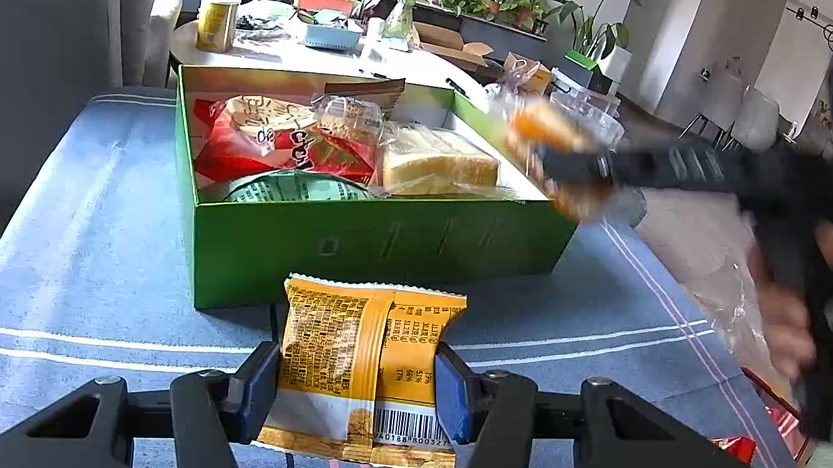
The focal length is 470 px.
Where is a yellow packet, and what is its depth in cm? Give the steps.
Position in the image: (354, 385)
Endpoints: (354, 460), (374, 284)
Size in the image = sqrt((374 - 354)**2 + (460 - 284)**2) = 177 px
True size ~ 5.2 cm
Distance from the camera = focal length * true size / size in the image = 470 * 5.2 / 177 = 13.8 cm
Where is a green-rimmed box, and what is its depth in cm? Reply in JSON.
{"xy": [243, 249], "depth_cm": 22.9}
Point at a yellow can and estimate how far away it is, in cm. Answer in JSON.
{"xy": [219, 10], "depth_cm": 83.2}
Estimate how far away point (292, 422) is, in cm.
12.8
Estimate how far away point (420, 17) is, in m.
2.372
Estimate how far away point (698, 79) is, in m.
3.362
